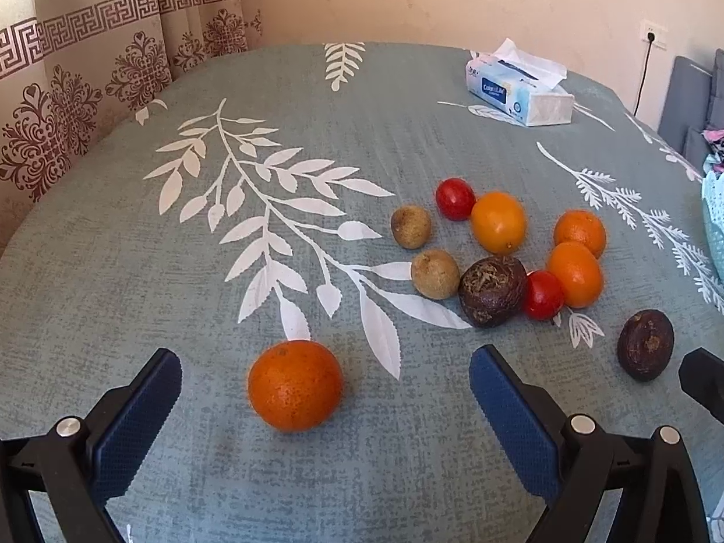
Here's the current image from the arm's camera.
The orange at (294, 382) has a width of 3.7 centimeters.
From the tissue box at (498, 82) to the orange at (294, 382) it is 40.6 centimeters.
